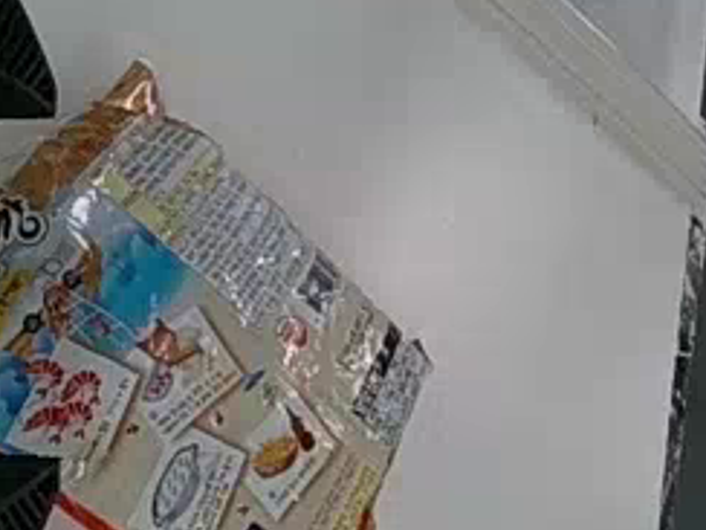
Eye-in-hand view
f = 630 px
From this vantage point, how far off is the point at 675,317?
around 53.3cm
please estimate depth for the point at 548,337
around 43.4cm
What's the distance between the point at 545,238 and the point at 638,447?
around 17.1cm
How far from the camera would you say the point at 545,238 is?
around 45.0cm
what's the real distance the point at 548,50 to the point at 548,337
around 20.4cm
